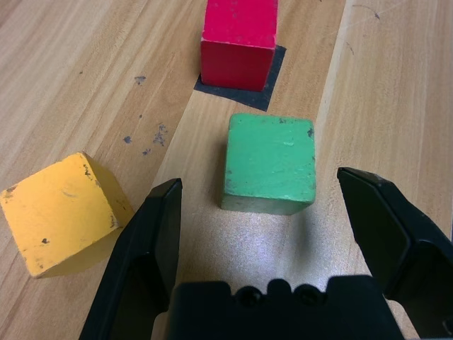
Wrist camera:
**For a two-finger grasp, how wide is the green block located at (269, 163)?**
41 mm

**I want to know how far the green block located at (269, 163) is from the camera.**
127 mm

**How far does the yellow block located at (62, 211) lie from the point of view of this shot?**
115 mm

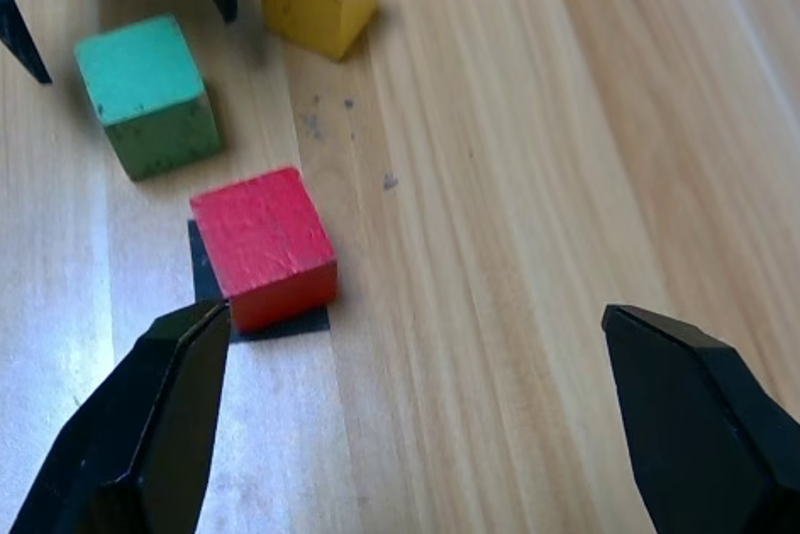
**For a two-finger grasp, how wide is the red block?**
40 mm

**I want to know how far the red block is from the camera.**
225 mm

